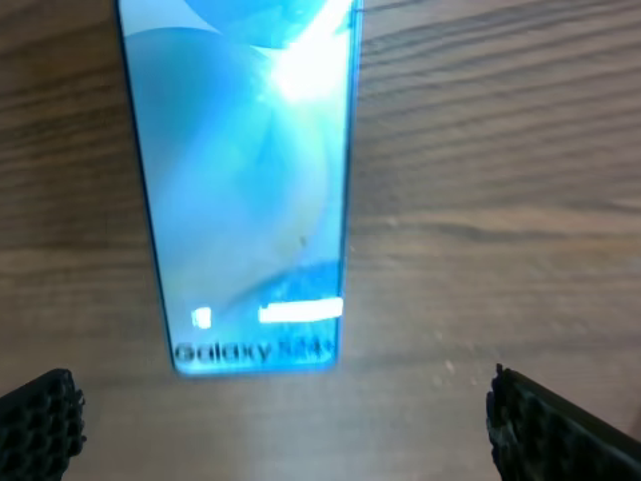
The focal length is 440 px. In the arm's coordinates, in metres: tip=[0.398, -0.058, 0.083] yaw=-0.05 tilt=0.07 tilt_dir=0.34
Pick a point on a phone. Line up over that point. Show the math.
Phone: at (239, 64)
Going straight down, the gripper lands at: (256, 246)
Error right in the image ≈ -0.006 m
Error up in the image ≈ 0.064 m
Image right, in the arm's axes = (cos(yaw), sin(yaw)) = (cos(-0.05), sin(-0.05)) = (0.999, -0.050)
Image up, in the arm's axes = (-sin(yaw), cos(yaw)) = (0.050, 0.999)
Move = error right × image right + error up × image up = -0.006 × (0.999, -0.050) + 0.064 × (0.050, 0.999) = (-0.003, 0.064) m
Target = tip + move = (0.398, -0.058) + (-0.003, 0.064) = (0.395, 0.006) m
Distance to move = √((-0.003)² + 0.064²) = 0.064 m
Already lined up (within 0.02 m)? 0.064 ≥ 0.02, so no
